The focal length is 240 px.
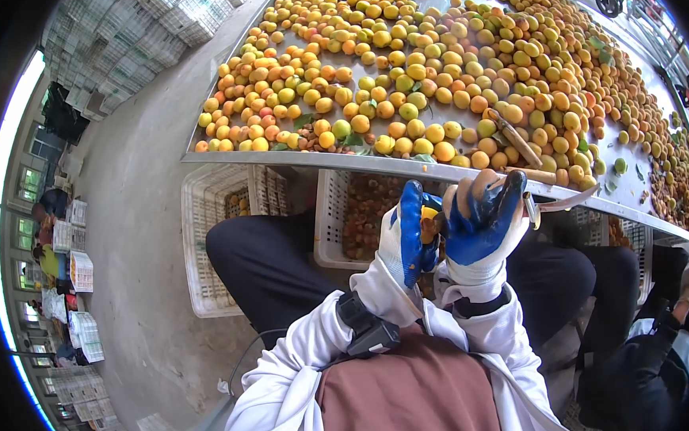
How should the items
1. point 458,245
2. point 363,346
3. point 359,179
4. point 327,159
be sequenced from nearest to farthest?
1. point 458,245
2. point 363,346
3. point 327,159
4. point 359,179

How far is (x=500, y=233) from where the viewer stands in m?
0.184

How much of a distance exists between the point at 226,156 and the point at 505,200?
1.773 ft

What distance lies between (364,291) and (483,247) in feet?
0.491

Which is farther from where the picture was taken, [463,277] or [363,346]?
[363,346]

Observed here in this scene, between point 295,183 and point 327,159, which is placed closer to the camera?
point 327,159

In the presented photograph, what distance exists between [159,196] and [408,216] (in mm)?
1510

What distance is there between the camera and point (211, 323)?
939mm

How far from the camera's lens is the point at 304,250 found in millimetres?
588

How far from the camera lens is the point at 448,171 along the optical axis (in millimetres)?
379

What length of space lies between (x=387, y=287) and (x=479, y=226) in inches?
4.93

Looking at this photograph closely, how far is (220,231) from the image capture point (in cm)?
41.9

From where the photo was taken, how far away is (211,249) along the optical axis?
0.415 meters

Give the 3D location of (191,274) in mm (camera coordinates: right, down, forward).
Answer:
(-537, 202, 711)

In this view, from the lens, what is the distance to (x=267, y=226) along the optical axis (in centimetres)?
49.3

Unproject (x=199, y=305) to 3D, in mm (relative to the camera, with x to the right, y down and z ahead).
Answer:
(-511, 308, 694)

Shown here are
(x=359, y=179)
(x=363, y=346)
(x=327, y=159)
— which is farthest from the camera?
(x=359, y=179)

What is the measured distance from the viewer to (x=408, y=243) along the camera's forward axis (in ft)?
0.866

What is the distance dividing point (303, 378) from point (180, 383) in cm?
138.6

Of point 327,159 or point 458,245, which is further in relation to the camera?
point 327,159

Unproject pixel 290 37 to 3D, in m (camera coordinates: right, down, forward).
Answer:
(-0.188, -0.581, 0.626)

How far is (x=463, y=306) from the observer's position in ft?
0.858

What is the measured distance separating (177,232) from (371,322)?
1.237 meters
